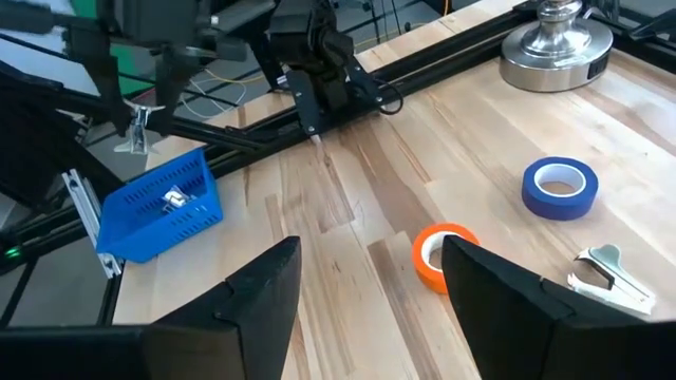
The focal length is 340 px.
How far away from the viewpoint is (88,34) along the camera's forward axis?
26.0 cm

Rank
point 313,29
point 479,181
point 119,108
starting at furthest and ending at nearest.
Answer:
point 313,29 → point 479,181 → point 119,108

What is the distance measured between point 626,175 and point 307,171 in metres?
0.362

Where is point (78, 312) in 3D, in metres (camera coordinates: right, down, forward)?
(-0.350, 0.160, 0.442)

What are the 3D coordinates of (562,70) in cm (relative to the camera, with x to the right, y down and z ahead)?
(26.8, -15.0, 41.7)

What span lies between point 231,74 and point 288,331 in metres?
3.133

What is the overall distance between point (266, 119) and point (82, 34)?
31.3cm

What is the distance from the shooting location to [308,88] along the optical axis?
1.871ft

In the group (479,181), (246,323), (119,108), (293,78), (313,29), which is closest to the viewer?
(246,323)

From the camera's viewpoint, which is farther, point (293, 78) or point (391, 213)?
point (293, 78)

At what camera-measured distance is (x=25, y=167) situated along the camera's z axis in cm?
227.5

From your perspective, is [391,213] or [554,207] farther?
[391,213]

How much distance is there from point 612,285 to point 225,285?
12.01 inches

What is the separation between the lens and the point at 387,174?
1.416ft

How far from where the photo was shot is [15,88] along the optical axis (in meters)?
0.375

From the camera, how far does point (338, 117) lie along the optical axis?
20.03 inches

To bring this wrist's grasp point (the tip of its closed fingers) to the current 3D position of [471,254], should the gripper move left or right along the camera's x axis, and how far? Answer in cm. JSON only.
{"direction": "right", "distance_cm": 2.2}

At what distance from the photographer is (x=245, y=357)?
0.061m

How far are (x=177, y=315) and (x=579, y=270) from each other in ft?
1.083

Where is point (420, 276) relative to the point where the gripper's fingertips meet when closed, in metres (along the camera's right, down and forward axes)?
(0.059, 0.059, 0.204)

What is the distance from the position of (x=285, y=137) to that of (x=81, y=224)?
35.3 centimetres

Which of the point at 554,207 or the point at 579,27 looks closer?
the point at 554,207

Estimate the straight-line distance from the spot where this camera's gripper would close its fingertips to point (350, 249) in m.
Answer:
0.269

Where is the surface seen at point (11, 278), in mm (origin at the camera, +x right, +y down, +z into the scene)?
(-527, 137, 533)

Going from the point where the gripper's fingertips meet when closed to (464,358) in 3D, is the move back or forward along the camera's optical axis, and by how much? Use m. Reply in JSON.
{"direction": "forward", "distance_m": 0.165}

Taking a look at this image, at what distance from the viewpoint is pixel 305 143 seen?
1.719 feet

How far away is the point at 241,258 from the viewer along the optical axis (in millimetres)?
413
